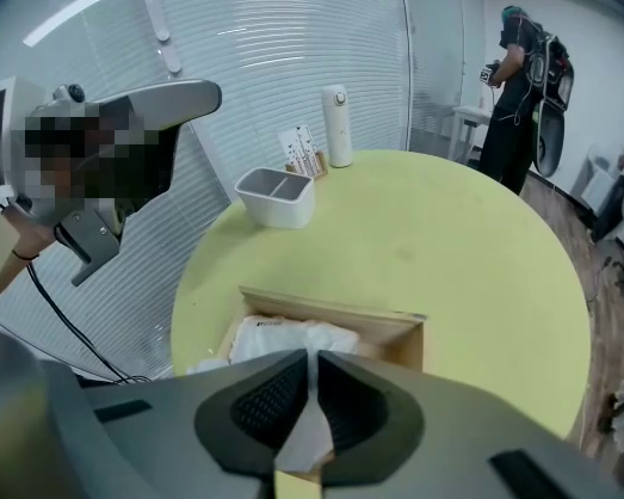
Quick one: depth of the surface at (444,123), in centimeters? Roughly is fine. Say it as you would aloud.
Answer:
One hundred twelve centimetres.
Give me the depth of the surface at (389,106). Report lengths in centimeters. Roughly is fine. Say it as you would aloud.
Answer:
Seventy-five centimetres.
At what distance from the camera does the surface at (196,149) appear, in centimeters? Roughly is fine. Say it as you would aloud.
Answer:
Forty-two centimetres.
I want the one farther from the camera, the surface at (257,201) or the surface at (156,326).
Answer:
The surface at (156,326).
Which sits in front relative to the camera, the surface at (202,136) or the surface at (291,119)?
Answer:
The surface at (202,136).
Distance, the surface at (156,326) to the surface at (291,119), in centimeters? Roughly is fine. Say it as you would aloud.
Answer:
Ninety-seven centimetres.
